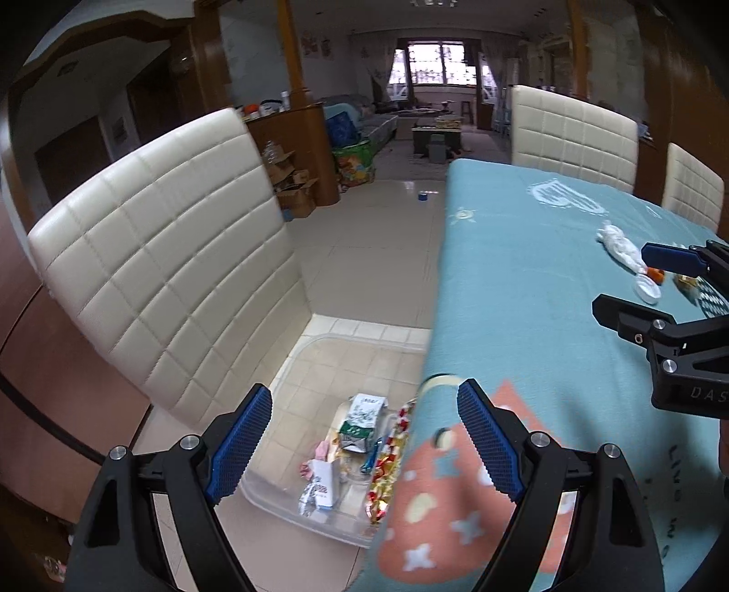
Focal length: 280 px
Pixel (x=290, y=259) and pixel (x=424, y=527): which is further from the camera?
Answer:
Pixel (x=290, y=259).
Give me the range from the camera to pixel (x=342, y=87). No need to be exact.
Answer:
Approximately 379 cm.
Which has the lower depth value, pixel (x=582, y=256) or pixel (x=390, y=82)?
Answer:
Pixel (x=582, y=256).
Please tell me the depth of pixel (x=498, y=250) as seen from the camera. No need to be exact.
Answer:
Approximately 28 cm.
Work out how far pixel (x=565, y=234) is from the camera's viewpoint. No need to be exact.
Answer:
Approximately 29 cm.
Estimate the distance that separates pixel (x=290, y=259) and pixel (x=498, y=250). No need to be exact.
Answer:
Approximately 40 cm.
